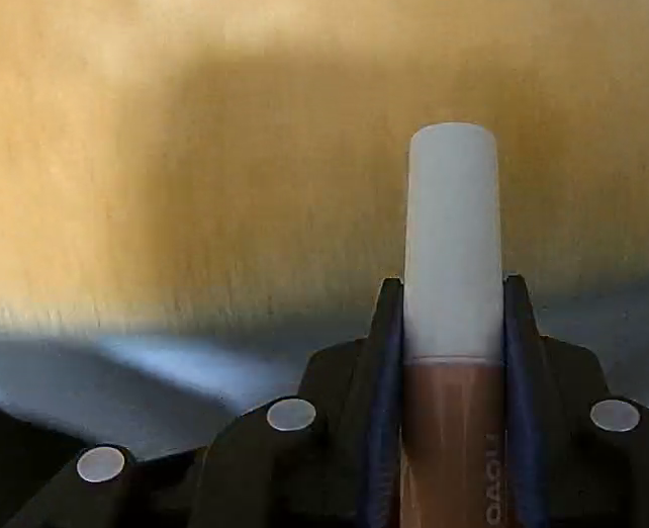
which nearer the surface at (557,457) vs the surface at (68,202) ... the surface at (557,457)
which nearer the surface at (369,177) vs the surface at (411,304) ... the surface at (411,304)
which nearer the surface at (177,132) vs the surface at (504,328) ... the surface at (504,328)
